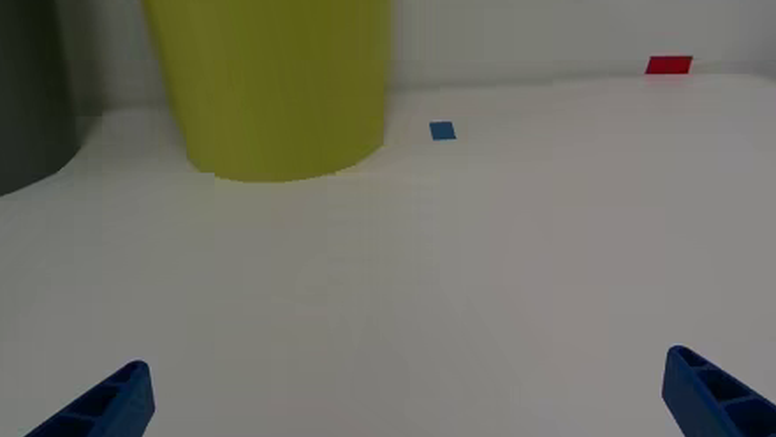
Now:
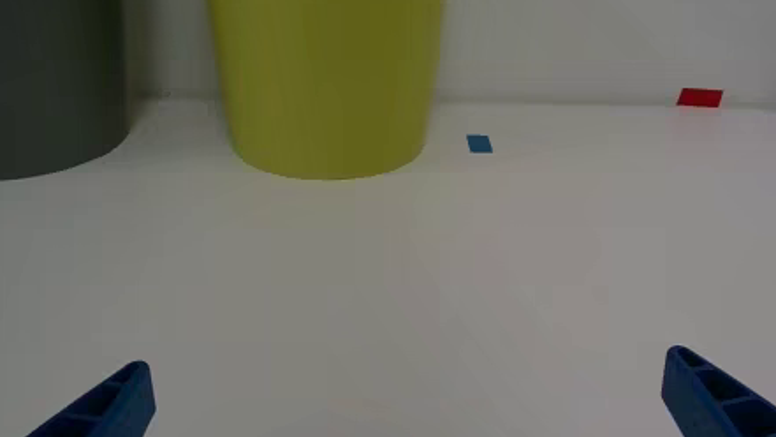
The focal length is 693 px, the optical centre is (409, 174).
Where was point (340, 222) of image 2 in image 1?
[296, 225]
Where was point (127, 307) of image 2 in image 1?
[69, 334]
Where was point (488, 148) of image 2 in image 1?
[451, 135]
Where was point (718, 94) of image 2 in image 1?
[687, 60]
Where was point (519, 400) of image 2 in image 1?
[483, 403]
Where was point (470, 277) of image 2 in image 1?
[432, 273]
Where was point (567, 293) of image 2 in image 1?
[533, 282]
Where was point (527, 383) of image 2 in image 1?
[491, 383]
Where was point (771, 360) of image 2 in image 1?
[748, 337]
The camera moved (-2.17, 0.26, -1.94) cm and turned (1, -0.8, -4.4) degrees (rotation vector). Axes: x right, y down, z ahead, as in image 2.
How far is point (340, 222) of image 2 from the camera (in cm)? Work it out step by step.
Same point in image 1: (296, 225)
Lens distortion: small
With the camera's turn undone = (296, 225) rotated by (-1, 0.8, 4.4) degrees = (302, 229)
Parallax in x = 302 - 340 = -38 px
Pixels from centre = 302 - 409 = -107 px
Depth = (focal length * move right - pixels from centre * move ahead) / parallax = (693 * (-2.17) - (-107) * (-1.94)) / (-38) = (-1503.81 - 207.58) / (-38) = -1711.39 / (-38) = 45.0 cm
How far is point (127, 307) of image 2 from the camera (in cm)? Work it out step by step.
Same point in image 1: (69, 334)
Lens distortion: small
With the camera's turn undone = (69, 334) rotated by (-1, 0.8, 4.4) degrees = (68, 319)
Parallax in x = 68 - 127 = -59 px
Pixels from centre = 68 - 409 = -341 px
Depth = (focal length * move right - pixels from centre * move ahead) / parallax = (693 * (-2.17) - (-341) * (-1.94)) / (-59) = (-1503.81 - 661.54) / (-59) = -2165.35 / (-59) = 36.7 cm
